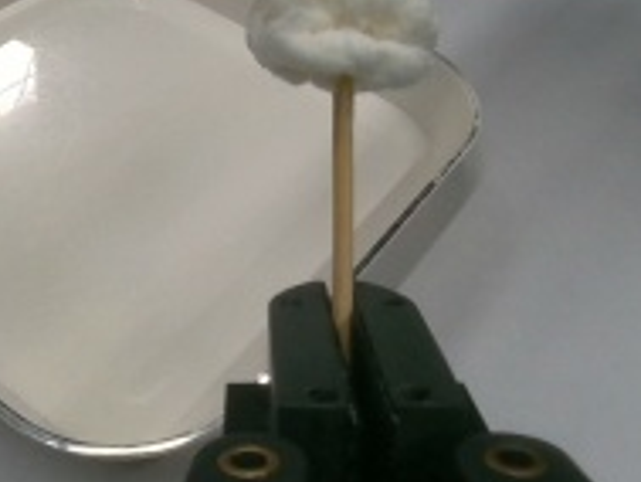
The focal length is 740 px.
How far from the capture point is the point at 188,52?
22.2cm

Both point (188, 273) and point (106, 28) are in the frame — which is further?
point (106, 28)

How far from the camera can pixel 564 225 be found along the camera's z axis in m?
0.20

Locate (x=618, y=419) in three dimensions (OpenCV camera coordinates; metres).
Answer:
(0.065, 0.040, 0.165)

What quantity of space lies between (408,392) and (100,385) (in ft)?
0.29

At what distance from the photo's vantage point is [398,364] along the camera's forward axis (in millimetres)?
80

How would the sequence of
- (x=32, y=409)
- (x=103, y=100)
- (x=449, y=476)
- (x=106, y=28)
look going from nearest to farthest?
(x=449, y=476) < (x=32, y=409) < (x=103, y=100) < (x=106, y=28)

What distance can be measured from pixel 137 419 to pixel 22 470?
0.02 metres

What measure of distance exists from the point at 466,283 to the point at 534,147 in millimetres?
61

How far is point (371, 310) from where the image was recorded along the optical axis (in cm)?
9.0

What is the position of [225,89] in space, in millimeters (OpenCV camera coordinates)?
(-28, -43, 213)

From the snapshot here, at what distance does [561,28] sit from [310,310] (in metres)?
0.21

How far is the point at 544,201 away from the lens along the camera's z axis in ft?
0.68

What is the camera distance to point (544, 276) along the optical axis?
0.19m

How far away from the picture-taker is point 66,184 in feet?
0.59

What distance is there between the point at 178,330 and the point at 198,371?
0.44 inches

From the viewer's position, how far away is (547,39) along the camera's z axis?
0.26 metres

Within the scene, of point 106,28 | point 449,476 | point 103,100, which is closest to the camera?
point 449,476

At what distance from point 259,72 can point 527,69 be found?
8.9cm

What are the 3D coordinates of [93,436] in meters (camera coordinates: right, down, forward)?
(-0.045, 0.038, 0.138)

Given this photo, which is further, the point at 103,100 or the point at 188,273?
the point at 103,100

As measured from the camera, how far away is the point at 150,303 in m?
0.16
